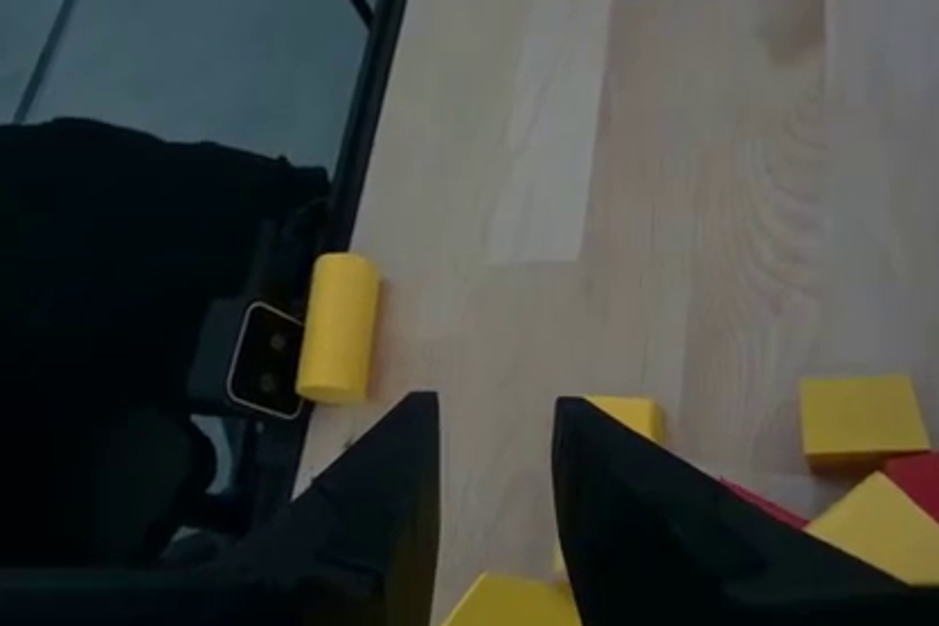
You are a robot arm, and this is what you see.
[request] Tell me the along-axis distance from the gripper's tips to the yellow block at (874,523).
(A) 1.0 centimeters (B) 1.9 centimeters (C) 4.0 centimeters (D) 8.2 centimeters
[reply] (C) 4.0 centimeters
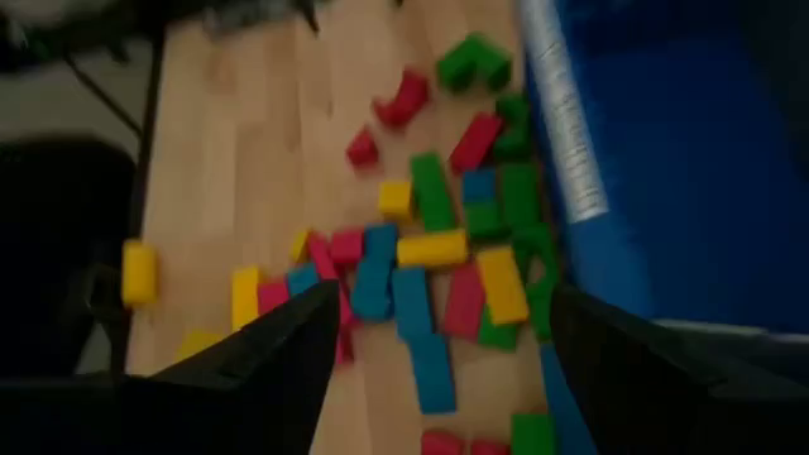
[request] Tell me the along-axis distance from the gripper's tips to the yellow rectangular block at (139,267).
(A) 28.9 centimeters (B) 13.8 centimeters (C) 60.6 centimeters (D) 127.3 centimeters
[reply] (A) 28.9 centimeters
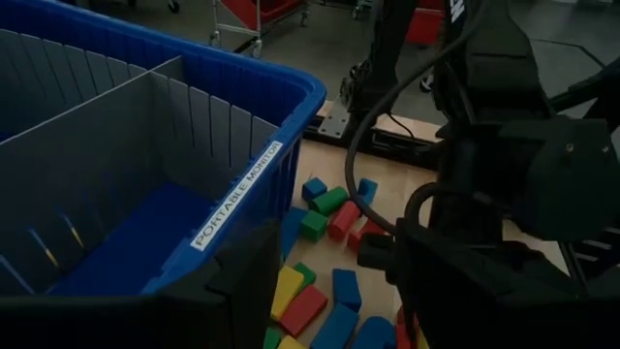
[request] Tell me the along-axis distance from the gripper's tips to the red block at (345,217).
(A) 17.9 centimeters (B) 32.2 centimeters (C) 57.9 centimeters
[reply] (B) 32.2 centimeters
